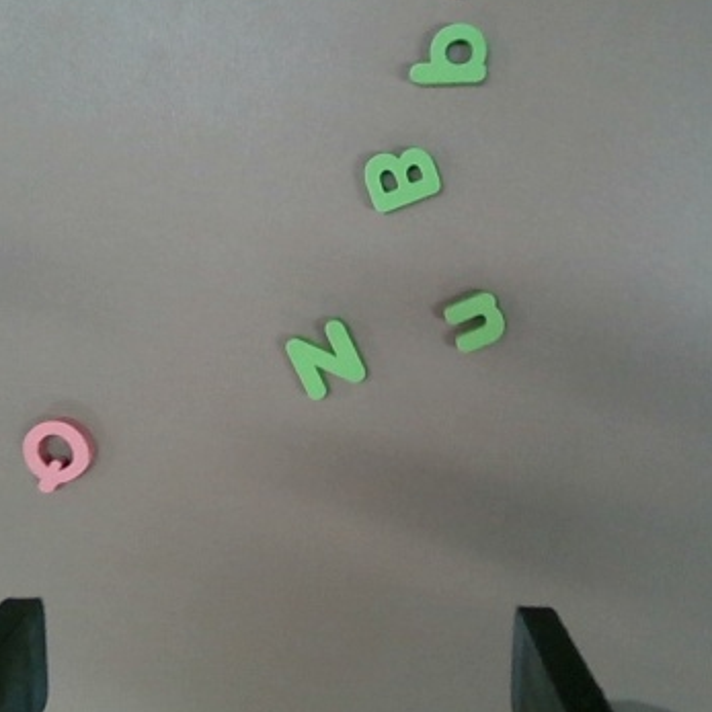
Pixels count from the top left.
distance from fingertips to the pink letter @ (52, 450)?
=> 26.6 cm
